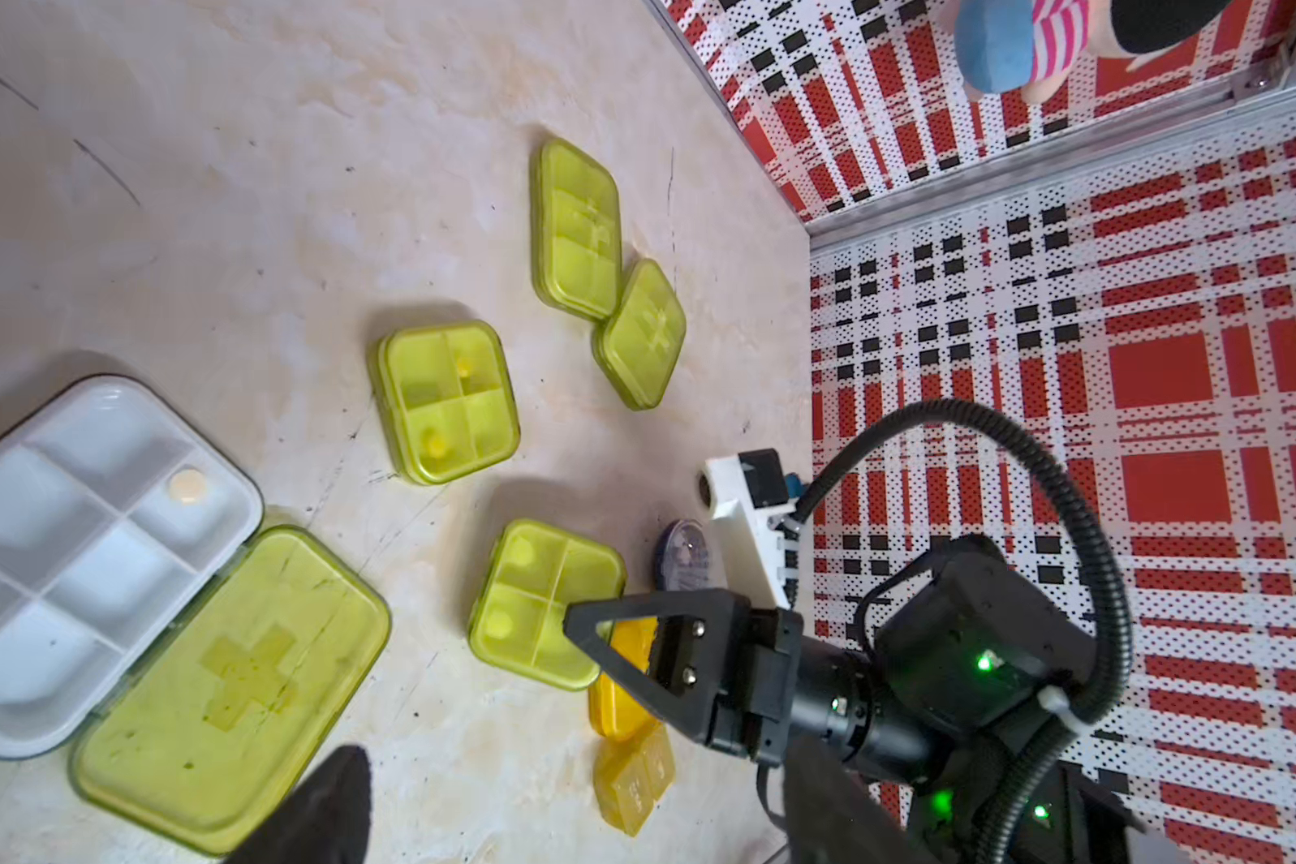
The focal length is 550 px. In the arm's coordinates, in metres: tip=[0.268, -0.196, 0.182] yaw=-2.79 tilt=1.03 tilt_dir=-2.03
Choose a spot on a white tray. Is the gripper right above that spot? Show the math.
White tray: pixel (15, 563)
Spot straight below the gripper: (224, 658)
Error right in the picture ≈ -0.059 m
Error up in the picture ≈ 0.033 m
Picture right, in the arm's axes = (cos(yaw), sin(yaw)) = (cos(-2.79), sin(-2.79)) = (-0.939, -0.344)
Picture up, in the arm's axes = (-sin(yaw), cos(yaw)) = (0.344, -0.939)
Move = error right × picture right + error up × picture up = -0.059 × (-0.939, -0.344) + 0.033 × (0.344, -0.939) = (0.067, -0.011) m
New position = tip + move = (0.268, -0.196) + (0.067, -0.011) = (0.335, -0.207) m
Length of the move = √(0.067² + (-0.011)²) = 0.068 m
Lined up (within 0.02 m)? 0.068 ≥ 0.02, so no
